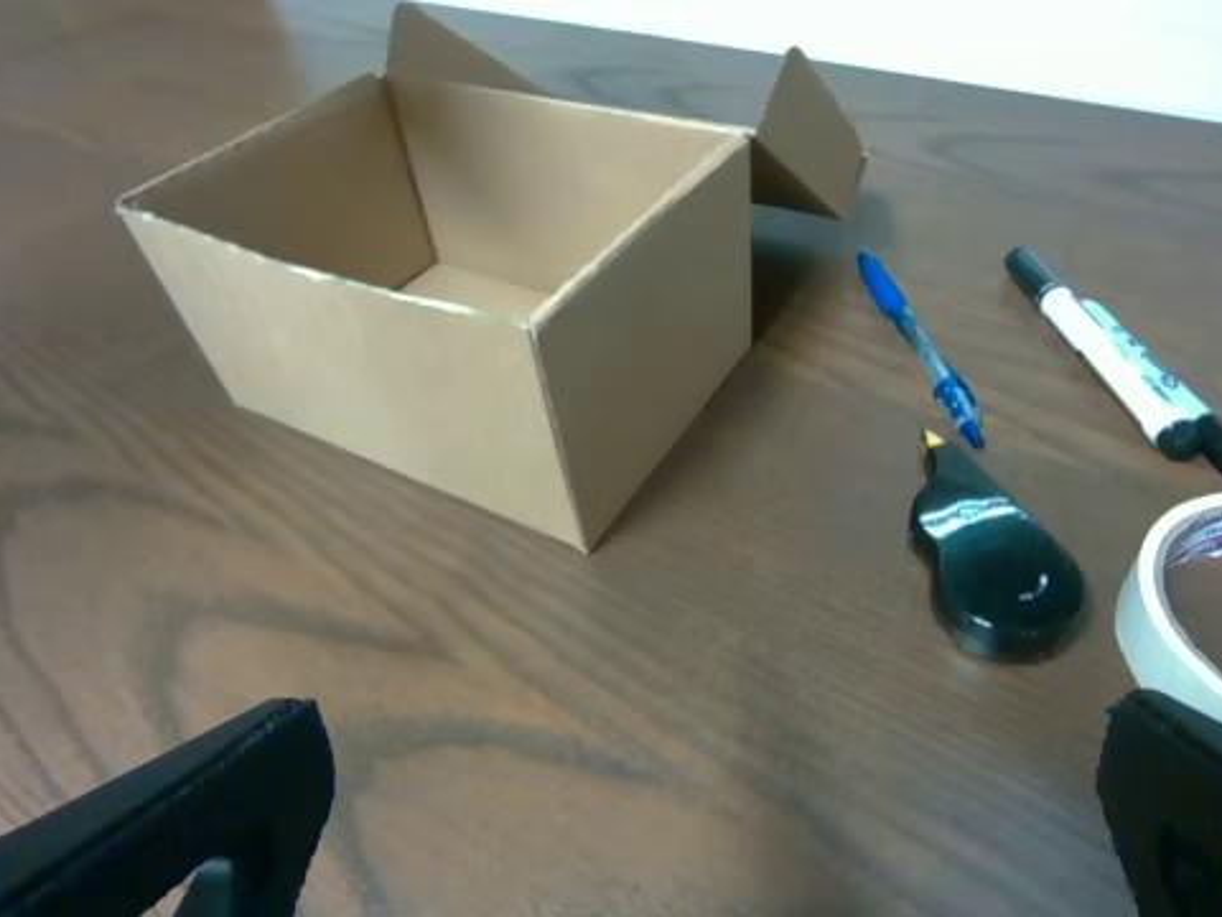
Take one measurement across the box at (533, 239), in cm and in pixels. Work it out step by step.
Actual size ≈ 21.5 cm
Edges: (337, 89), (719, 382)
Size in the image = √((719 − 337)² + (382 − 89)²) = 481 px
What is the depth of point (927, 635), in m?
0.263
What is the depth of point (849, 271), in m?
0.417
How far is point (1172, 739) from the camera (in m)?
0.081
